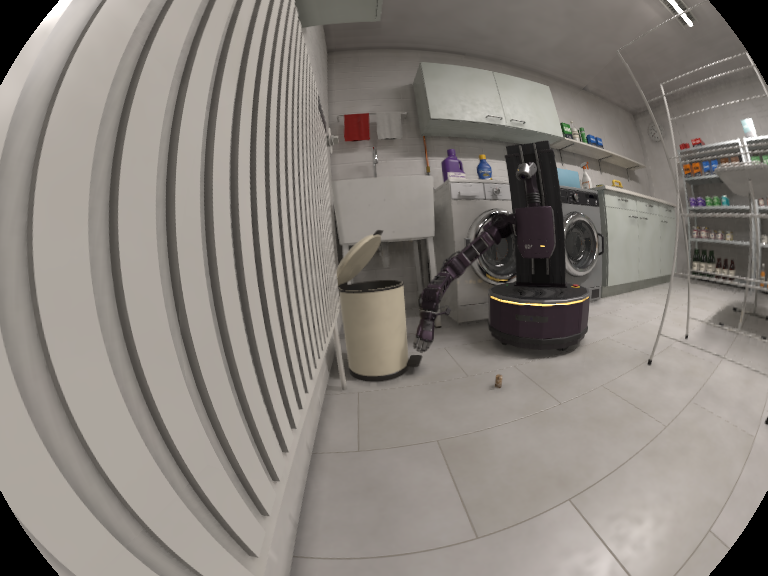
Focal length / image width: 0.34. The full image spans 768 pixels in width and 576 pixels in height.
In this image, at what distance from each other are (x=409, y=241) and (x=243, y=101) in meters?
1.87

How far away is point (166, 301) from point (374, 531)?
0.50 meters

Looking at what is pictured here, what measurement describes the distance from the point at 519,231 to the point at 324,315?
94.6 centimetres

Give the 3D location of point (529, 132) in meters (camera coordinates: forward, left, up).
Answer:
(1.643, -1.189, 1.271)

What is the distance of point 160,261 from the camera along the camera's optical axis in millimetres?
78

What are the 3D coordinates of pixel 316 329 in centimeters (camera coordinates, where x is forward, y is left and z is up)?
(36.8, 9.8, -6.0)

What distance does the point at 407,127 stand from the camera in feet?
6.00

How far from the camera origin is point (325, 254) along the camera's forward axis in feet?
1.77

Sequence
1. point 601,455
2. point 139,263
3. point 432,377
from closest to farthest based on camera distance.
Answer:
1. point 139,263
2. point 601,455
3. point 432,377

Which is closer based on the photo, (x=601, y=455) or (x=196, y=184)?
(x=196, y=184)

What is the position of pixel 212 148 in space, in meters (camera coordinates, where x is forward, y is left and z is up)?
(0.107, 0.094, 0.076)

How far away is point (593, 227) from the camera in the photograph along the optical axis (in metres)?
1.41

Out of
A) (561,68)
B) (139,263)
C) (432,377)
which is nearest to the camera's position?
(139,263)

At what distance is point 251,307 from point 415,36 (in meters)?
2.59

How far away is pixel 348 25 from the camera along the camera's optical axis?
4.335 ft

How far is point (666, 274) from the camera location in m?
1.63

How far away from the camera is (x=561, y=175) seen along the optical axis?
148.6 centimetres

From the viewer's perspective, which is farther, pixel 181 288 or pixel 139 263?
pixel 181 288

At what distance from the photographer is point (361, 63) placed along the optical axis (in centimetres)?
169.6

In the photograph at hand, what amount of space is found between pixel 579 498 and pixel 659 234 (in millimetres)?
2886

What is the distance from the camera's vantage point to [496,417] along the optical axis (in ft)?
2.05

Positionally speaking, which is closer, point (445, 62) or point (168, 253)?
point (168, 253)

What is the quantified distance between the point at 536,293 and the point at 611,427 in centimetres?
67.2
